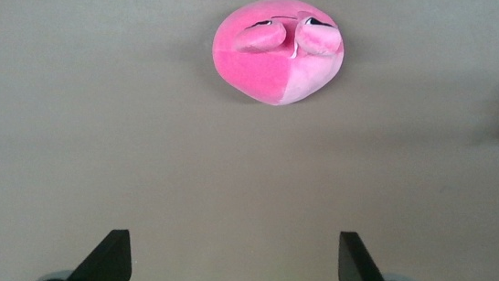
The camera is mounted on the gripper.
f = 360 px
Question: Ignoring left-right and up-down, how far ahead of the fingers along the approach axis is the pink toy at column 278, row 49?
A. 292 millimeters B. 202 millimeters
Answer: A

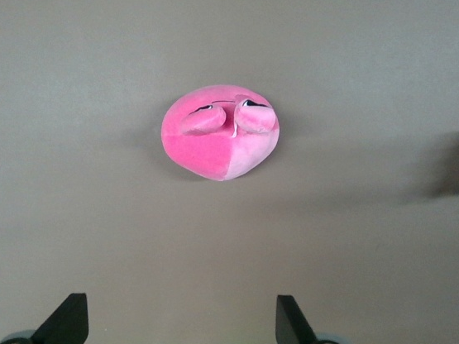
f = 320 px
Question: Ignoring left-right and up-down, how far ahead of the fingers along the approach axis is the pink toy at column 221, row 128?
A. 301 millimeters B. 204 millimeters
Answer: A

